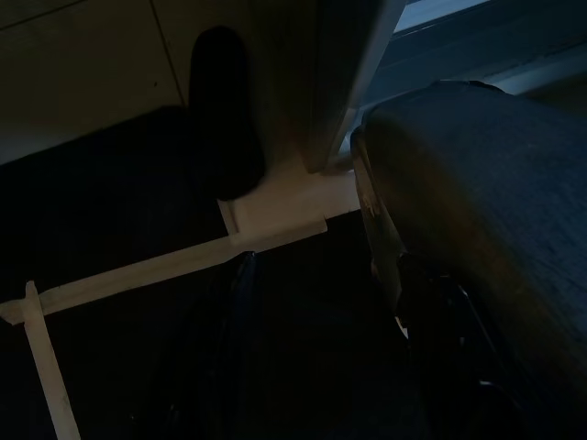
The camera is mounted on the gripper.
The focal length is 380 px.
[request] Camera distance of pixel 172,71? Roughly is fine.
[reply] 51 centimeters
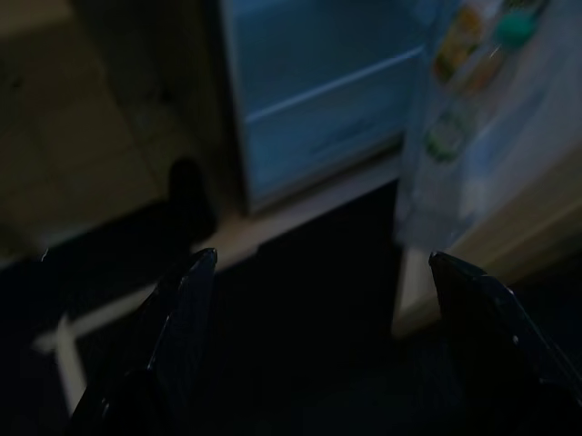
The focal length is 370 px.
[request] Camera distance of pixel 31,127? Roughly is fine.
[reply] 94 centimeters
